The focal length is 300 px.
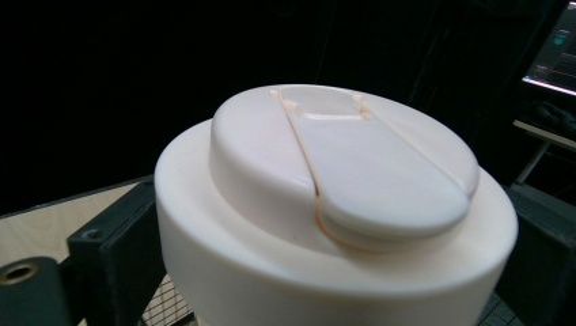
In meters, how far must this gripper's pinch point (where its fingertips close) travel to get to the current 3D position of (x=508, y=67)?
1.487

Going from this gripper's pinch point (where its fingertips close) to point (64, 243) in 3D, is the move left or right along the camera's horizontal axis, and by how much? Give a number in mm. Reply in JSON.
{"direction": "left", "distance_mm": 297}

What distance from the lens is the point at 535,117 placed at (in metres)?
1.131

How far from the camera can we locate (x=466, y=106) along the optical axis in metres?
1.376

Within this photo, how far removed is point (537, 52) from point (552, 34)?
0.083m

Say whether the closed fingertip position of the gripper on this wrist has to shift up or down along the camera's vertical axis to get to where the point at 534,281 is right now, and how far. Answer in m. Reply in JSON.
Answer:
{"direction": "down", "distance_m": 0.021}

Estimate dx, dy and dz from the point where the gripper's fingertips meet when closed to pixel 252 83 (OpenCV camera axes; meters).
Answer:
(-0.172, -0.371, 1.245)

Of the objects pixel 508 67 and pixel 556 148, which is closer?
pixel 508 67

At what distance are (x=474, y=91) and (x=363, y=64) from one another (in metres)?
0.518

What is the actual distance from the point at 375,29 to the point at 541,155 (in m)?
1.032

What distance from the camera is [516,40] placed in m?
1.183

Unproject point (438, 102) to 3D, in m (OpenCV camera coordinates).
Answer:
(0.768, -0.308, 1.499)

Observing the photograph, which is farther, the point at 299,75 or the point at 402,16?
the point at 299,75

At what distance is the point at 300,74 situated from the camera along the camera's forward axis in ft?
4.985

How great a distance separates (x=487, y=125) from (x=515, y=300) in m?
1.561

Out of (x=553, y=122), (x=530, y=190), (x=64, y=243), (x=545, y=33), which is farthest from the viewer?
(x=530, y=190)

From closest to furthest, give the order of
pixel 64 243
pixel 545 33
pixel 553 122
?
pixel 64 243 → pixel 553 122 → pixel 545 33

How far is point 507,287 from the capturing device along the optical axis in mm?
74

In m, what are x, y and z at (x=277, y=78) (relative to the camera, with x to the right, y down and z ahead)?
(-0.047, -0.414, 1.441)

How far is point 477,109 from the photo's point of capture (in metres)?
1.334

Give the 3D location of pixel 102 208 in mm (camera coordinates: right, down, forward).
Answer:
(-279, 69, 443)

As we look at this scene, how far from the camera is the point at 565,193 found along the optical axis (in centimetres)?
148.5

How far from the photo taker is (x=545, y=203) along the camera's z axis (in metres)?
1.485

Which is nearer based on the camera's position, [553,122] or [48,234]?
[48,234]

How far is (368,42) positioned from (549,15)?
74.5cm

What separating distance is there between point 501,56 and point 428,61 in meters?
0.312

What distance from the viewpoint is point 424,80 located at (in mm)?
1556
